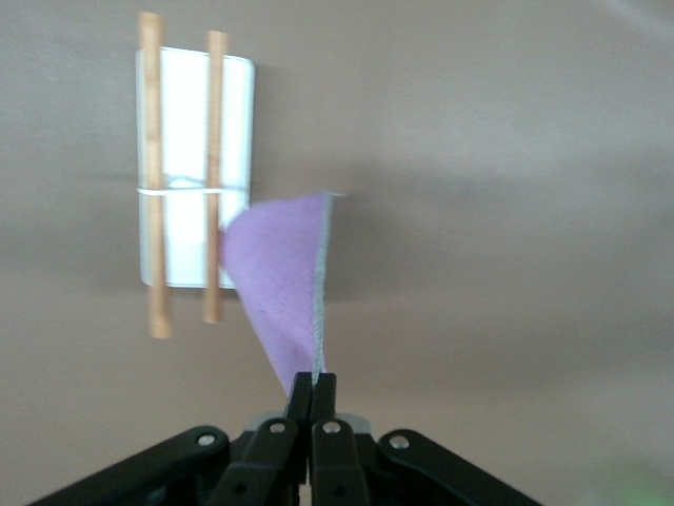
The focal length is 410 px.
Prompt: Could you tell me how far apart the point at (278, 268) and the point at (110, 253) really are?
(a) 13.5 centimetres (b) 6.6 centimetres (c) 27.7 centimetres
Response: (c)

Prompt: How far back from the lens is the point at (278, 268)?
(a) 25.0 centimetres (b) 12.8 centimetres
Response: (a)

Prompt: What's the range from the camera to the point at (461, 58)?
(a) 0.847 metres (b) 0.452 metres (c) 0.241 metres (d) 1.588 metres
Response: (b)

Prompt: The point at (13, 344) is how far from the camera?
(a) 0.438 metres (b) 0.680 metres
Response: (a)

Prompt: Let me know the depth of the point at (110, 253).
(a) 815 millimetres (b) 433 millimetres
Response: (b)

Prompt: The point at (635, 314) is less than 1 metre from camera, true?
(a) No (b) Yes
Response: (b)

